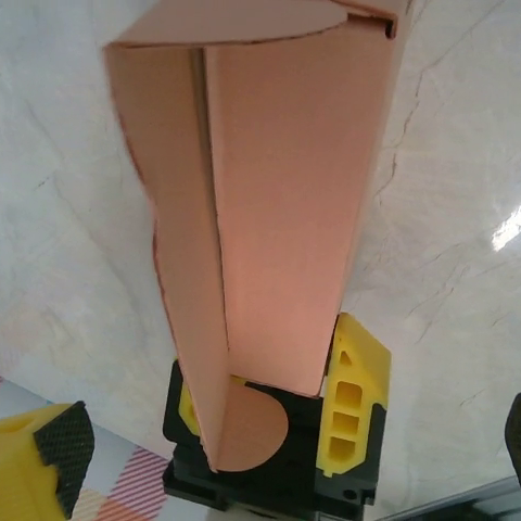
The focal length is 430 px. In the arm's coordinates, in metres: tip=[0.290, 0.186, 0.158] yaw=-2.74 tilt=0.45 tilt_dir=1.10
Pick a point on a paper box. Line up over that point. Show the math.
Paper box: at (278, 195)
Going straight down, the gripper lands at: (355, 274)
Offset right in the image ≈ -0.021 m
Offset up in the image ≈ 0.026 m
Image right, in the arm's axes = (cos(yaw), sin(yaw)) = (cos(-2.74), sin(-2.74)) = (-0.920, -0.391)
Image up, in the arm's axes = (-sin(yaw), cos(yaw)) = (0.391, -0.920)
Move = offset right · image right + offset up · image up = -0.021 · (-0.920, -0.391) + 0.026 · (0.391, -0.920) = (0.029, -0.016) m
Goal = tip + move = (0.290, 0.186) + (0.029, -0.016) = (0.319, 0.170) m
Distance to move = √(0.029² + (-0.016)²) = 0.033 m
Lined up to begin with (within 0.02 m)? 0.033 ≥ 0.02, so no
